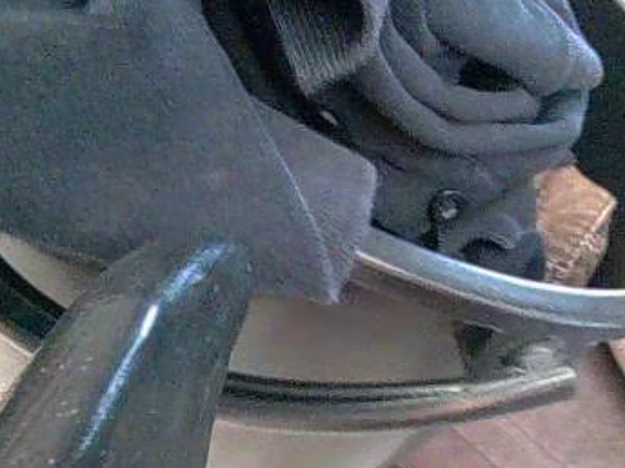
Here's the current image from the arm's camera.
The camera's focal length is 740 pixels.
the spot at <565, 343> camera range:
17.9 centimeters.
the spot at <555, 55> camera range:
22.0 centimeters.
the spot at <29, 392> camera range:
6.6 centimeters.
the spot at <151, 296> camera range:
7.6 centimeters.
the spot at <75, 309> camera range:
7.7 centimeters.
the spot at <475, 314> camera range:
15.6 centimeters.
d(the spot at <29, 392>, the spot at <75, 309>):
1.3 centimeters.
